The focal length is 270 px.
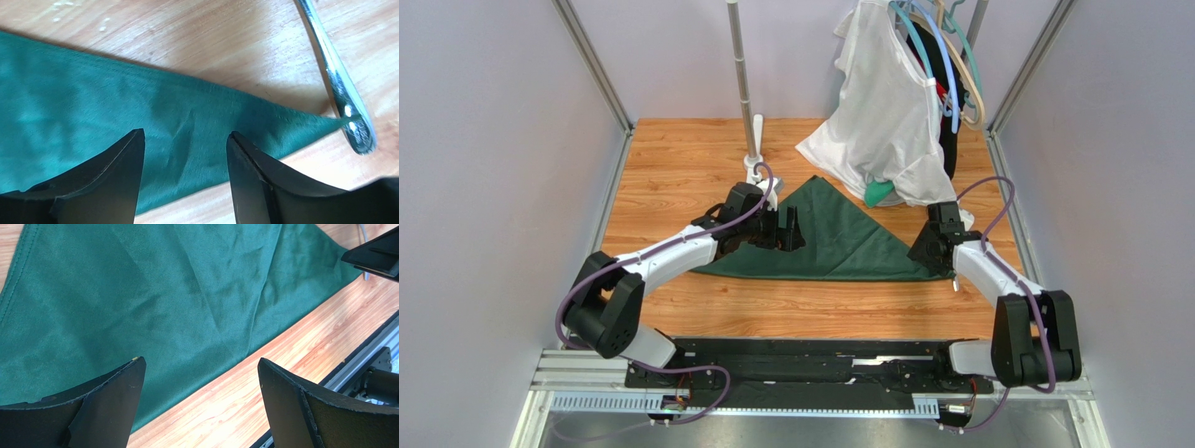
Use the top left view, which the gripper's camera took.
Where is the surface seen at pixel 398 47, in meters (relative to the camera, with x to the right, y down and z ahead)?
(0.098, -0.032, 0.138)

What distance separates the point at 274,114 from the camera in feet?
0.482

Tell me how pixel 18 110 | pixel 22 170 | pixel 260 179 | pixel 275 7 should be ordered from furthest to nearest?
pixel 22 170 → pixel 18 110 → pixel 275 7 → pixel 260 179

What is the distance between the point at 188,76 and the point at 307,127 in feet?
0.225

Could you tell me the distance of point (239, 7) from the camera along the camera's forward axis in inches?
5.34

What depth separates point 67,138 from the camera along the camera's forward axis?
176 mm

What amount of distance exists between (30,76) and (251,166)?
0.142m

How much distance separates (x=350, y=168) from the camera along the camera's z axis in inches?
6.65

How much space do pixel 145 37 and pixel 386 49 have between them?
0.123 m

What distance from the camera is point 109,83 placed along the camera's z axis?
156 mm

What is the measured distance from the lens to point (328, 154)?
0.545ft

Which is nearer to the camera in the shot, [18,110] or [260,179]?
[260,179]

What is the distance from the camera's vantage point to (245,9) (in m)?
0.136

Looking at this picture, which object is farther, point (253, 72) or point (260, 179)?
point (253, 72)

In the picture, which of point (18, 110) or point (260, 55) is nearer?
point (260, 55)

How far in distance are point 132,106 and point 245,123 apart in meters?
0.067

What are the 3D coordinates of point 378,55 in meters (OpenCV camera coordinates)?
(0.090, -0.029, 0.140)

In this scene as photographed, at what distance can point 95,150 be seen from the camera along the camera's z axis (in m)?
0.178

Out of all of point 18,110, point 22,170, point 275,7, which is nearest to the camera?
point 275,7

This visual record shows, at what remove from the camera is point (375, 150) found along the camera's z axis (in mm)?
163

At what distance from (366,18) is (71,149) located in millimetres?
187

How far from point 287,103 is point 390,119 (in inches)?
2.22

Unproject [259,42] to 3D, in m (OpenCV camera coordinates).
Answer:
(0.031, -0.036, 0.142)
